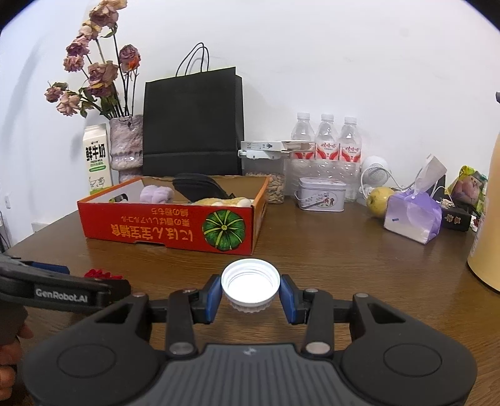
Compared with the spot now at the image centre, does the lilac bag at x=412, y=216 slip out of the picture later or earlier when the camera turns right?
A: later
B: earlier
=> A
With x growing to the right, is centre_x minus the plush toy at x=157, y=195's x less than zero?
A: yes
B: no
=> B
